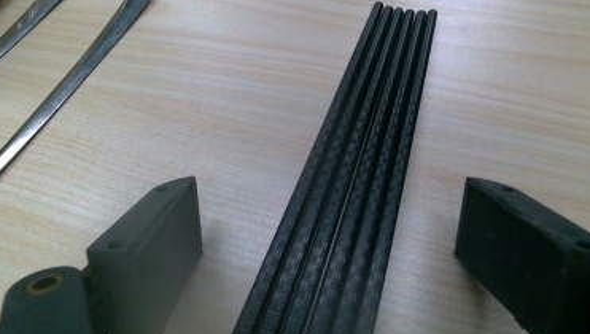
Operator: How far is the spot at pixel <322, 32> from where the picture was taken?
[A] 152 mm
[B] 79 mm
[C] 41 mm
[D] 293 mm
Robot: A
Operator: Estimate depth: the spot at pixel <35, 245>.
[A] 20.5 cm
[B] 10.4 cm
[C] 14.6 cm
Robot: B
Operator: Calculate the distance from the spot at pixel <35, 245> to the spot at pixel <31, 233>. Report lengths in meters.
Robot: 0.005 m.
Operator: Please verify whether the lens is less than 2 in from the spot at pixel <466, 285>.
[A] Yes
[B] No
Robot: B
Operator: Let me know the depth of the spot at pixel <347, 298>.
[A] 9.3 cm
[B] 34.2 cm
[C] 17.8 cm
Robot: A
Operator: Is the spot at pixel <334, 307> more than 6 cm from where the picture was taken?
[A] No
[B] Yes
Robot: B
